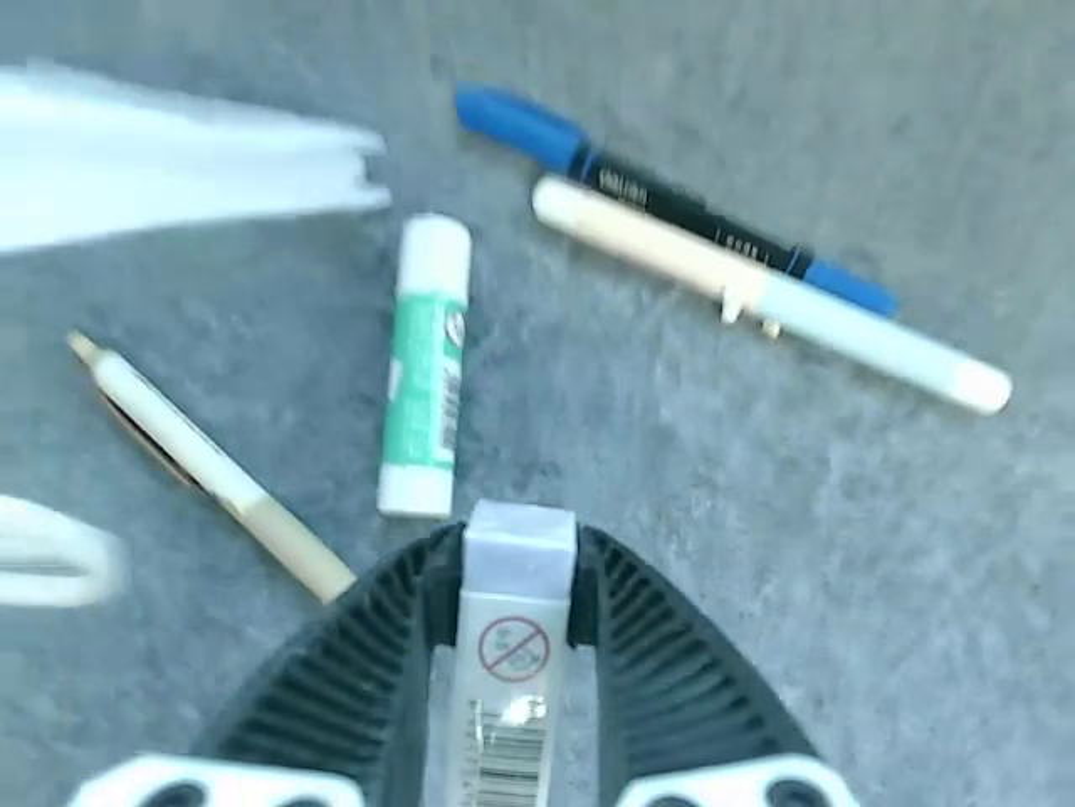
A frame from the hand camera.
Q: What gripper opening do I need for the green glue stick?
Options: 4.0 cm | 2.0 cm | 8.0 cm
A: 2.0 cm
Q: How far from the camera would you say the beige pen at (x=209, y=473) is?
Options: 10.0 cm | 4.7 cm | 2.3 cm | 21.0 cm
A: 21.0 cm
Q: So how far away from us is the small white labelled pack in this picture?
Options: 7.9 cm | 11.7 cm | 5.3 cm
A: 11.7 cm
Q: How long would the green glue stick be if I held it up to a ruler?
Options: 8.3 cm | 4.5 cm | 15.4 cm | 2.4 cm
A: 8.3 cm
